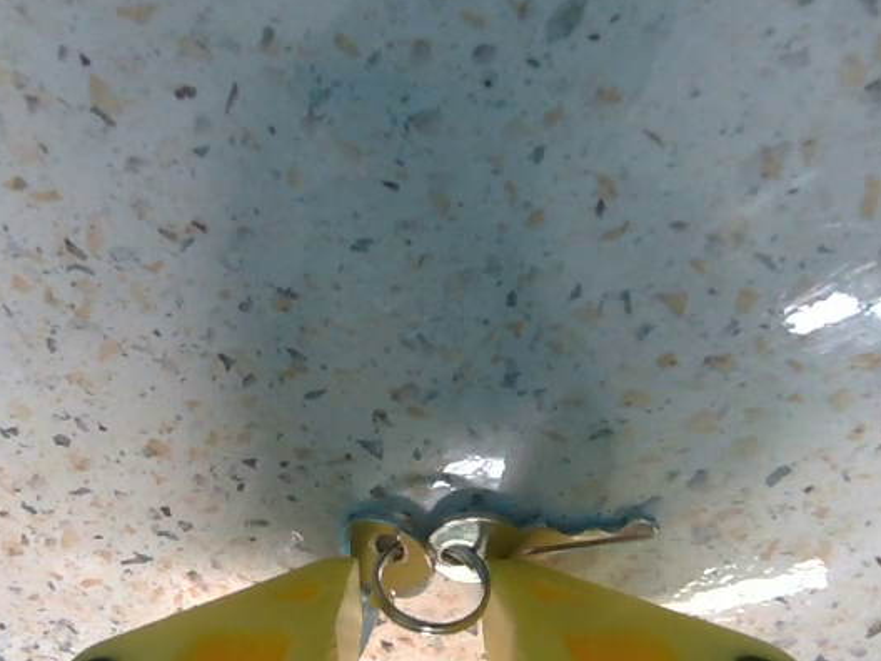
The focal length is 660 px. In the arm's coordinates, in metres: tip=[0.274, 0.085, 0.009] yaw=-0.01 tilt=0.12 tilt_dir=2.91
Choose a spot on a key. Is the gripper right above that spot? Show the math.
Key: at (407, 561)
Where the gripper would land: (424, 580)
Offset right in the picture ≈ -0.002 m
Offset up in the picture ≈ 0.004 m
Picture right, in the arm's axes = (cos(yaw), sin(yaw)) = (cos(-0.01), sin(-0.01)) = (1.000, -0.010)
Picture up, in the arm's axes = (-sin(yaw), cos(yaw)) = (0.010, 1.000)
Move = offset right * picture right + offset up * picture up = -0.002 * (1.000, -0.010) + 0.004 * (0.010, 1.000) = (-0.002, 0.004) m
Goal = tip + move = (0.274, 0.085) + (-0.002, 0.004) = (0.272, 0.089) m
Length of the move = sqrt((-0.002)^2 + 0.004^2) = 0.004 m
Lined up (within 0.02 m)? 0.004 < 0.02, so yes
